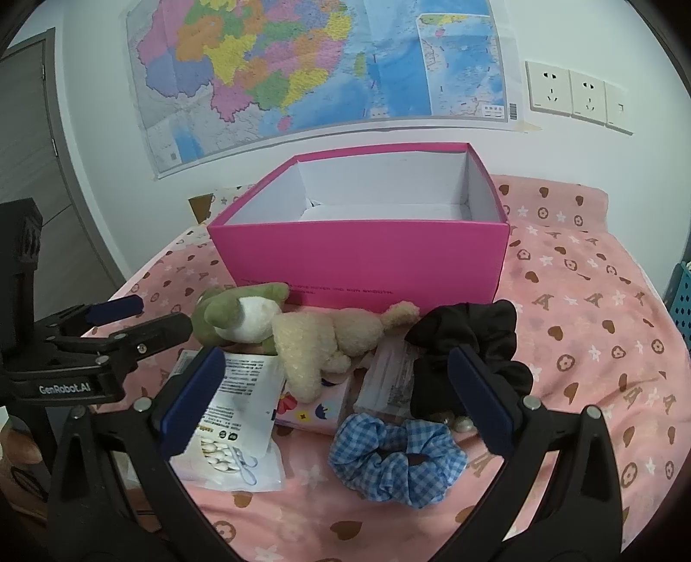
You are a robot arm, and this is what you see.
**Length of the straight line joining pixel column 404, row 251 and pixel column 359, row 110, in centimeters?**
32.8 centimeters

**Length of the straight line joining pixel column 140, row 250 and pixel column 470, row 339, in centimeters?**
132.0 centimeters

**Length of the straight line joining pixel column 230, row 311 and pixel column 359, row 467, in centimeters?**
14.8 centimeters

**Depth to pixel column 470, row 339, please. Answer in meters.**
0.159 meters

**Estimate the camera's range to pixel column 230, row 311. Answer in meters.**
0.195 meters

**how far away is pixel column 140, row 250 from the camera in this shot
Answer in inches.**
39.4 inches

